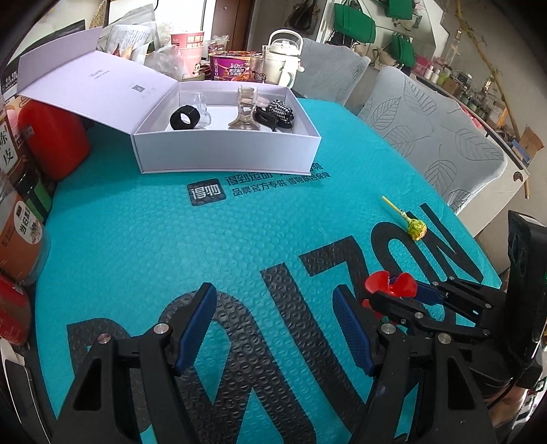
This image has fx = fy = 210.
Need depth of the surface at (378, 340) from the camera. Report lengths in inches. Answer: Somewhere near 2.7in.
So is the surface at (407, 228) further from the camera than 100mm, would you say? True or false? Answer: True
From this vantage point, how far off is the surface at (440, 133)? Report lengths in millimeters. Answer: The depth is 372mm.
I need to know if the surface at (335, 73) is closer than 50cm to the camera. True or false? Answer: False
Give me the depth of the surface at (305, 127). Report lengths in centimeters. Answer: The depth is 26.9cm.
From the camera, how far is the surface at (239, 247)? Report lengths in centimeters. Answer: Approximately 18.7cm.
